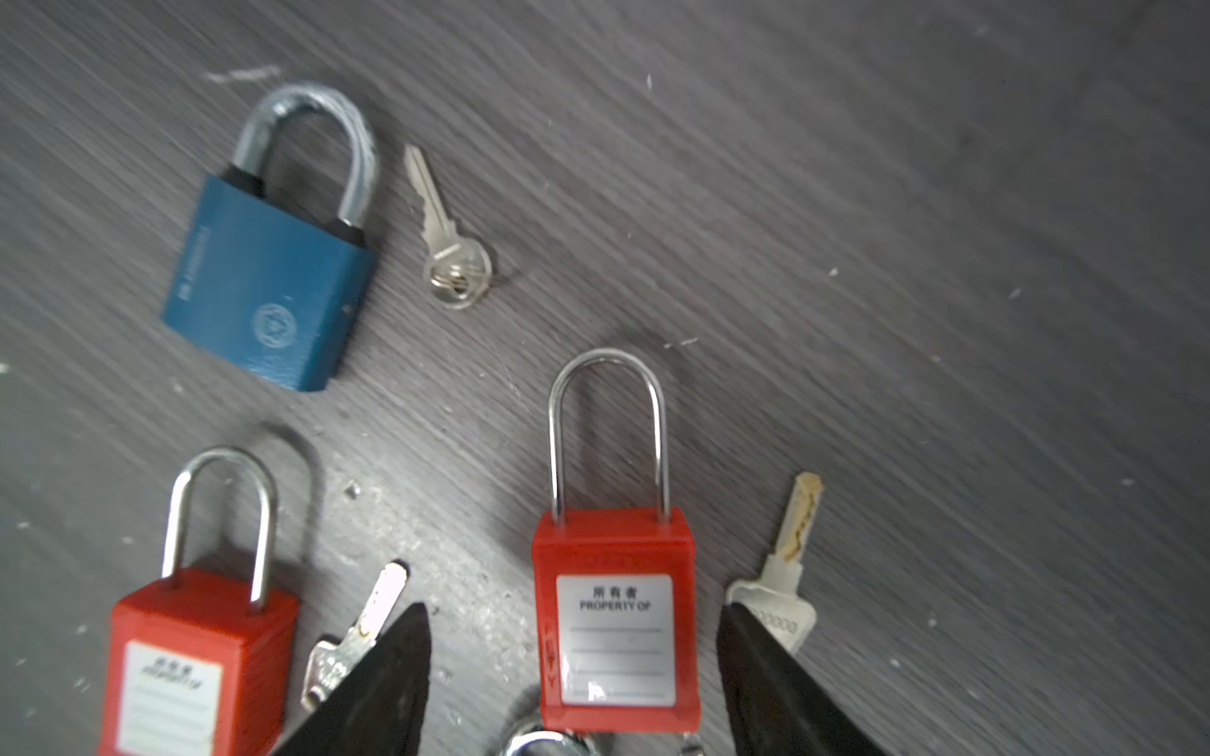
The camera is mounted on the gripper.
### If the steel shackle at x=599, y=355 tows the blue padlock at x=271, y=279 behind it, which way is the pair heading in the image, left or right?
right

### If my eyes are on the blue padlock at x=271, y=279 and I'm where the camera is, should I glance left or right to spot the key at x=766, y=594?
right

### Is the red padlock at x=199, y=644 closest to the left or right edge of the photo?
left

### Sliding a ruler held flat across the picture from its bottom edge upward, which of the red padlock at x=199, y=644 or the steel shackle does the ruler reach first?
the red padlock

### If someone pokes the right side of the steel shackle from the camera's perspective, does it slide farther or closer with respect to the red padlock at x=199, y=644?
closer

